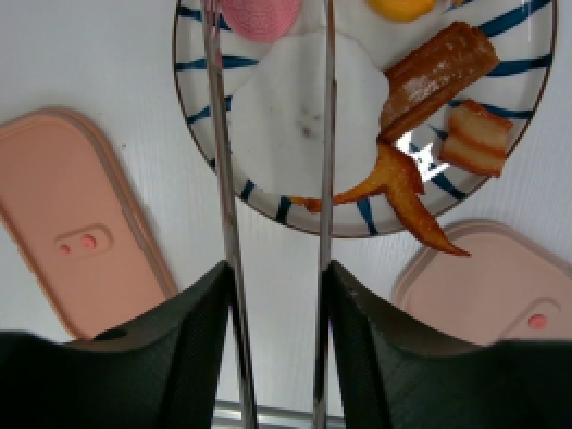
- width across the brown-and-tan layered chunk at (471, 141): 30 millimeters.
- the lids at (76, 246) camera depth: 254 millimeters.
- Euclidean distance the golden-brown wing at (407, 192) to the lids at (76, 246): 231 millimeters.
